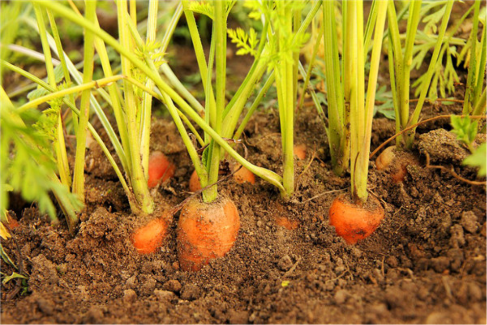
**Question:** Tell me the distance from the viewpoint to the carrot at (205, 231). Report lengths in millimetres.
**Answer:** About 358 millimetres.

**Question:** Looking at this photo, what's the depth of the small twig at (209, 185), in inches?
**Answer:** The camera is 14.1 inches from the small twig at (209, 185).

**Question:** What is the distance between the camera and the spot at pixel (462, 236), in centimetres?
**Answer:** Approximately 32.5 centimetres.

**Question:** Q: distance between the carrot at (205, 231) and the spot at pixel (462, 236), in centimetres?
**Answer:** They're about 14.2 centimetres apart.

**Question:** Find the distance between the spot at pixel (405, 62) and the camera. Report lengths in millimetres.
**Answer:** 362 millimetres, roughly.

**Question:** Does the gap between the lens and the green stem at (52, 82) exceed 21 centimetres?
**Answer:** yes

